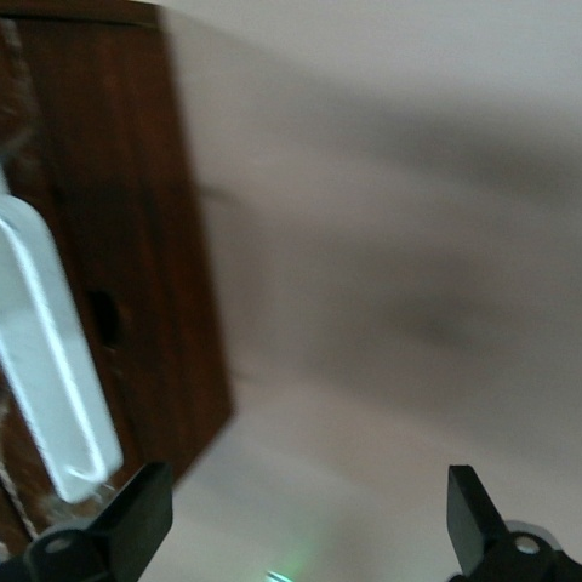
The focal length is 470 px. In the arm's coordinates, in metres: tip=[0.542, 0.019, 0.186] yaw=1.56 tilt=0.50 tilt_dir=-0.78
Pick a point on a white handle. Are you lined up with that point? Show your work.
White handle: at (1, 243)
Going straight down, the gripper lands at: (419, 244)
Offset right in the image ≈ -0.175 m
Offset up in the image ≈ 0.038 m
Image right, in the arm's axes = (cos(yaw), sin(yaw)) = (cos(1.56), sin(1.56)) = (0.011, 1.000)
Image up, in the arm's axes = (-sin(yaw), cos(yaw)) = (-1.000, 0.011)
Move = offset right · image right + offset up · image up = -0.175 · (0.011, 1.000) + 0.038 · (-1.000, 0.011) = (-0.040, -0.175) m
Target = tip + move = (0.542, 0.019) + (-0.040, -0.175) = (0.502, -0.156) m
Length of the move = √((-0.040)² + (-0.175)²) = 0.180 m
Lined up (within 0.02 m)? 0.180 ≥ 0.02, so no
